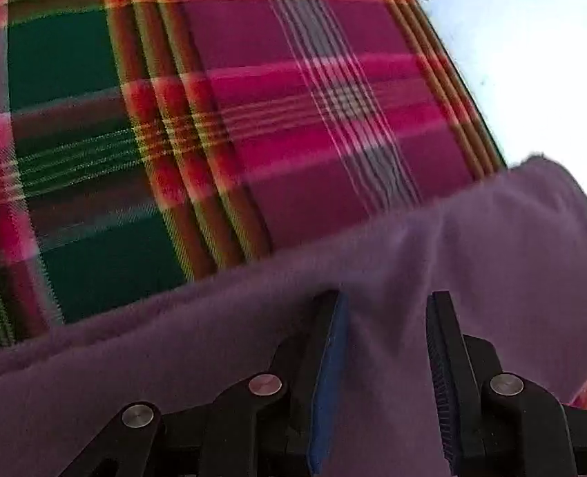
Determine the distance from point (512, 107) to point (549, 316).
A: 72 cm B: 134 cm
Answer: B: 134 cm
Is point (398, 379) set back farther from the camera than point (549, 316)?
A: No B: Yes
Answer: A: No
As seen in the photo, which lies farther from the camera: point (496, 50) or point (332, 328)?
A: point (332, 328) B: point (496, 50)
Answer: B: point (496, 50)
